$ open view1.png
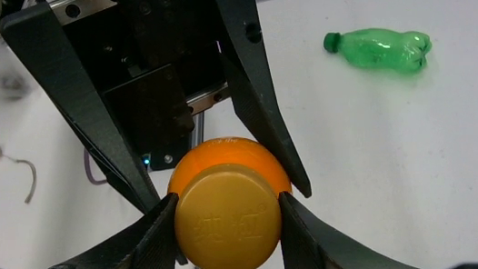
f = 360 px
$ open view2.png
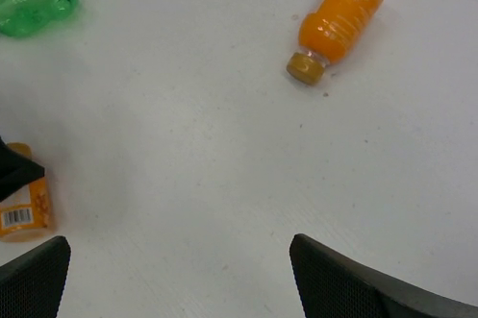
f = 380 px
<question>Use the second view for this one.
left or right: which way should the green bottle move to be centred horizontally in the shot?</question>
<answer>Right</answer>
